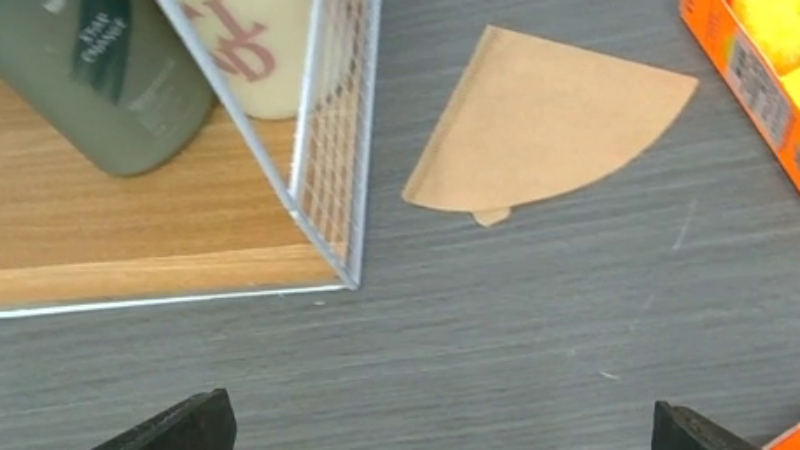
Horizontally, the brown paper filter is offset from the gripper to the right.
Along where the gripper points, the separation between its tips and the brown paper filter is 0.250m.
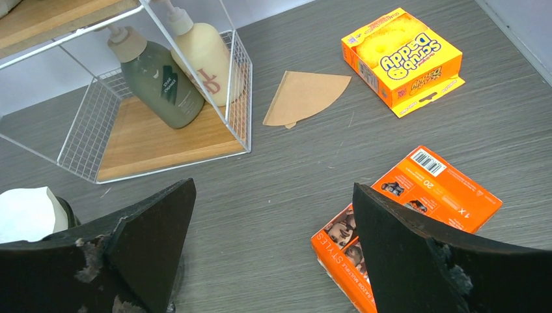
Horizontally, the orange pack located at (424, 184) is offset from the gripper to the right.
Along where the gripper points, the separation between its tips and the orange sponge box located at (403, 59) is 0.263m.
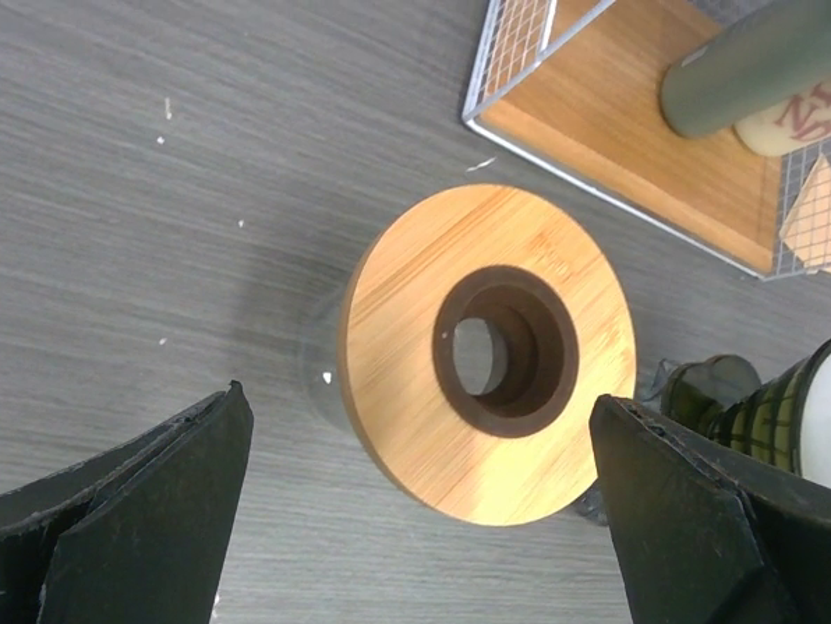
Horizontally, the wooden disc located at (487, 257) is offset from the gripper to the right.
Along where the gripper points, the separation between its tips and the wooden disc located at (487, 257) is 0.075m.
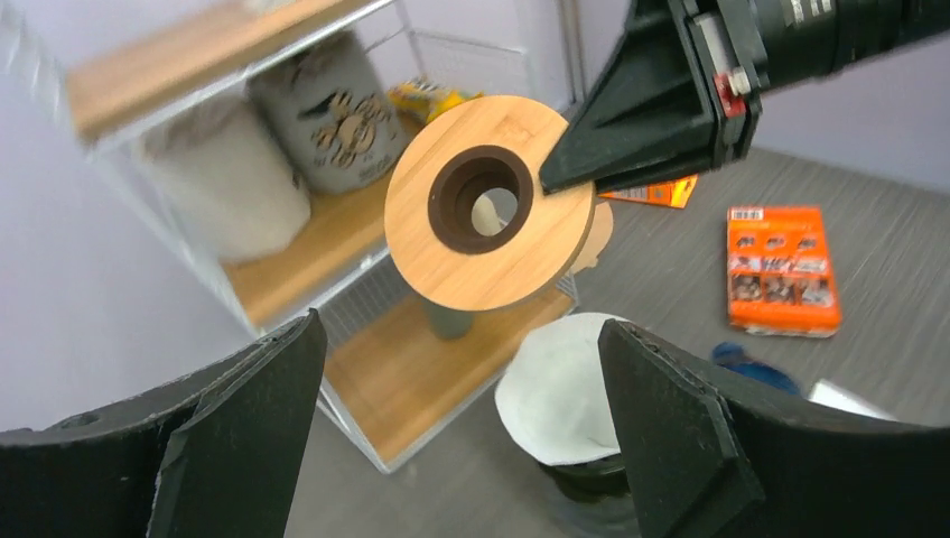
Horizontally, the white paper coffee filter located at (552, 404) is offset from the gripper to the right.
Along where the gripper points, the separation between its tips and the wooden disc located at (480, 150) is 0.136m.
